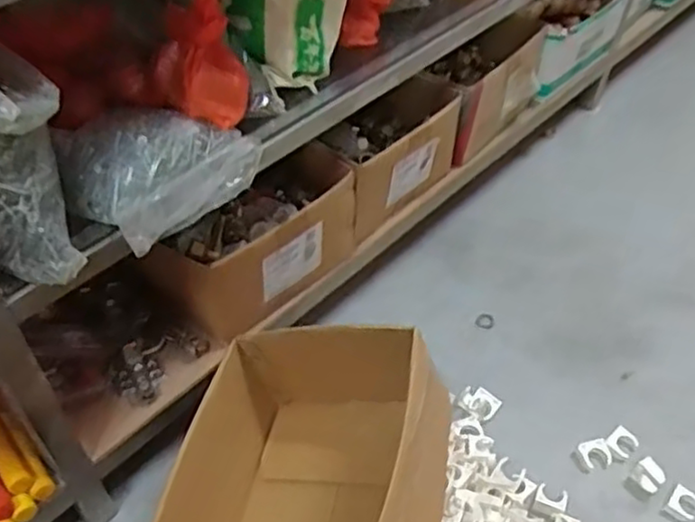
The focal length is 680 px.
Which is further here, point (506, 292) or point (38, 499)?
point (506, 292)

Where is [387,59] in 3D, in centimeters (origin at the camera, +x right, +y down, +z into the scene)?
(4.1, -20.9, 76.2)

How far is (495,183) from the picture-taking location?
1147 millimetres

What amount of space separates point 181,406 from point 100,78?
33.9 centimetres

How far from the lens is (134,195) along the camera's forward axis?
53.3 centimetres

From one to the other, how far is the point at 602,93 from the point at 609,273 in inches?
18.50

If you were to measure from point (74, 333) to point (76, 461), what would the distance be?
142mm

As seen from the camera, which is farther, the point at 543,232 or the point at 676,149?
the point at 676,149

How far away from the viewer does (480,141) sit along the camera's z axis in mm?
1011

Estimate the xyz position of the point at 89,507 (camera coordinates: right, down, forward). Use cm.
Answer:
(-27.3, 26.0, 68.5)

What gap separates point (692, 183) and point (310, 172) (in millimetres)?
713

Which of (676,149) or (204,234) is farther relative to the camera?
(676,149)

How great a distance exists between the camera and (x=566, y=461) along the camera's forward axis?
777 millimetres

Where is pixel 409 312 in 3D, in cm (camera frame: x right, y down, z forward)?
(8.1, 7.1, 91.6)

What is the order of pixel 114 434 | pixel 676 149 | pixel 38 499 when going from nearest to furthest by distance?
pixel 38 499, pixel 114 434, pixel 676 149

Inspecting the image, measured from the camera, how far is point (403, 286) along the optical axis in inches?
37.64

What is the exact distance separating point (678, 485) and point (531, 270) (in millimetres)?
365

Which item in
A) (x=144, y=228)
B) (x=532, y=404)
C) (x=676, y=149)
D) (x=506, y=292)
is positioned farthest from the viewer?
(x=676, y=149)

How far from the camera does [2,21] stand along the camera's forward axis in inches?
20.78

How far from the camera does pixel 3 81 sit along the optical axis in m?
0.456

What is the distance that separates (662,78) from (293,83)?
95.7cm

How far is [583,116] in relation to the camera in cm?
129.6

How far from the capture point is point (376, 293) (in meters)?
0.940
